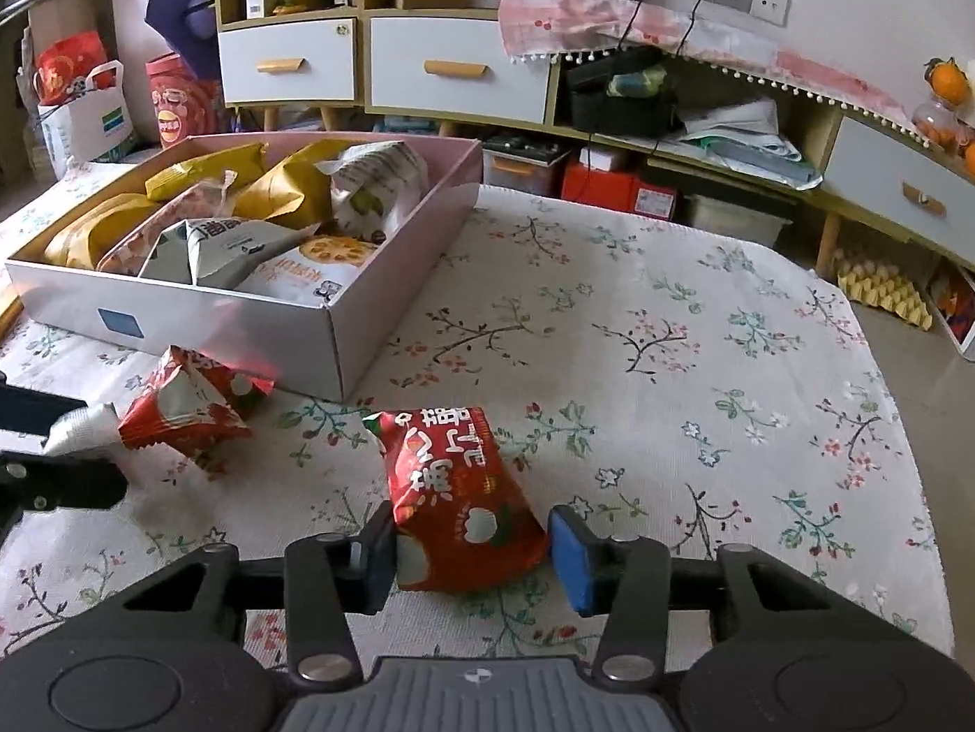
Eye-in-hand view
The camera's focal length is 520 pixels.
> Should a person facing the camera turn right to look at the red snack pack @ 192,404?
yes
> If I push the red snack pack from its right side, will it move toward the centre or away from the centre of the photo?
away from the centre
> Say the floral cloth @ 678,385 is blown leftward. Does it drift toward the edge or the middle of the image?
the middle
